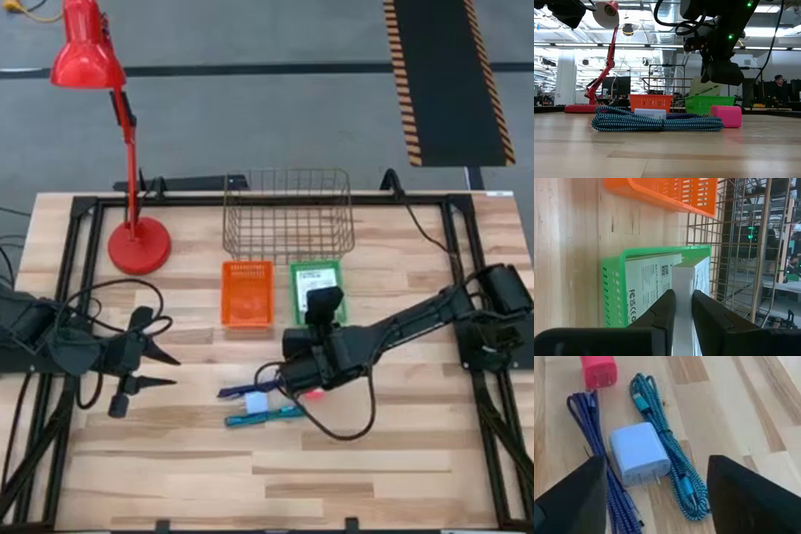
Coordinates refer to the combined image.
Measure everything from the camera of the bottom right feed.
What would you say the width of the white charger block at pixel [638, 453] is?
The real-world width of the white charger block at pixel [638, 453] is close to 4.3 centimetres.
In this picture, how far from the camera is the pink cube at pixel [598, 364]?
The pink cube at pixel [598, 364] sits 38.5 centimetres from the camera.
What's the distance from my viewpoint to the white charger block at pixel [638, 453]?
In this image, the depth of the white charger block at pixel [638, 453] is roughly 31.8 centimetres.
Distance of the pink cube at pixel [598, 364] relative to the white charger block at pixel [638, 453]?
The actual distance between the white charger block at pixel [638, 453] and the pink cube at pixel [598, 364] is close to 11.2 centimetres.
